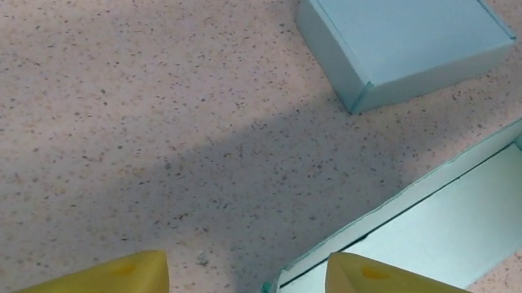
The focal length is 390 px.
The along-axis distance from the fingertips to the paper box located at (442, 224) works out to 2.7 inches.
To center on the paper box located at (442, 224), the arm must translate right.
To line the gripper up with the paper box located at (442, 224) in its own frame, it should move 3.4 inches right and 1.7 inches down.
